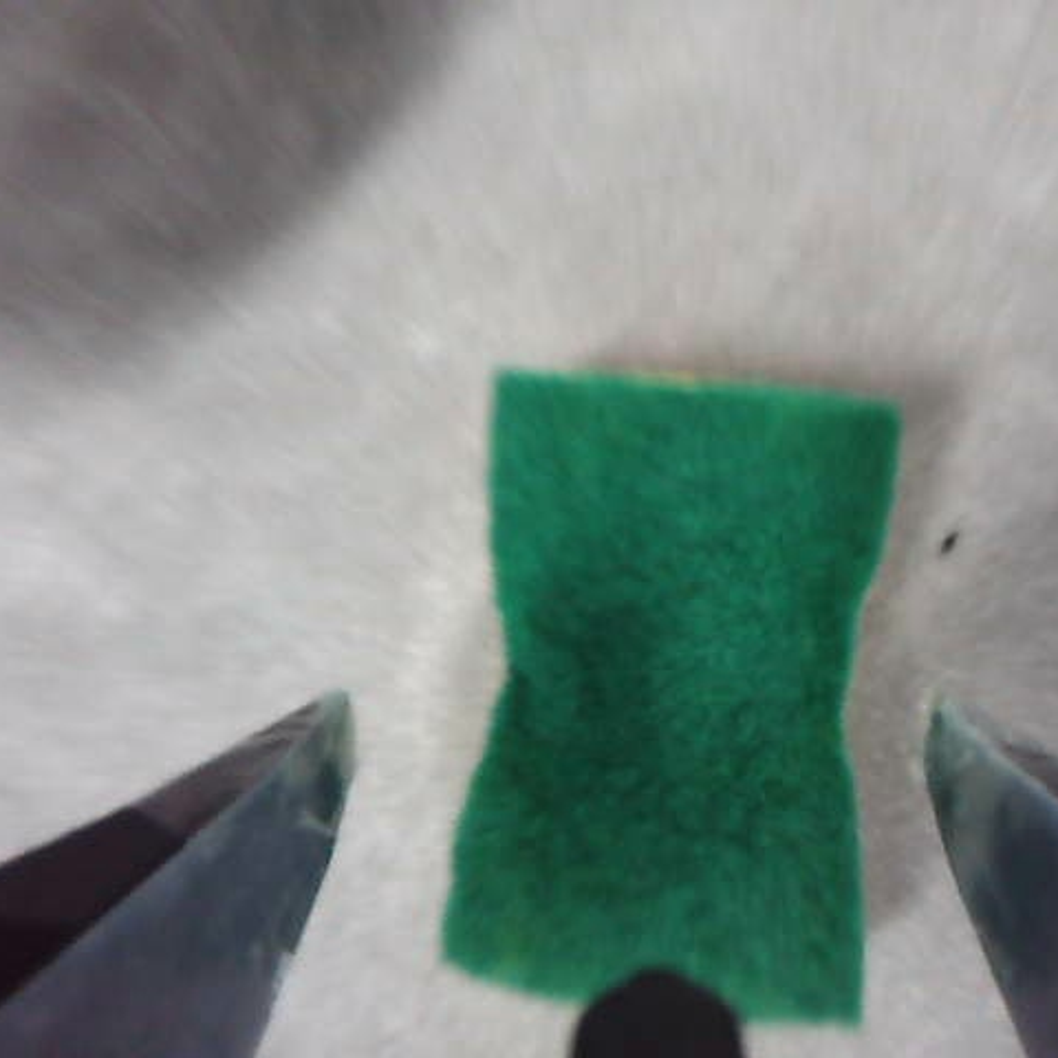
The width of the cloth at (679, 739) is 5.7 cm.
The estimated depth of the cloth at (679, 739) from the camera is 16.1 cm.
Along its longest axis, the cloth at (679, 739) measures 9.4 cm.
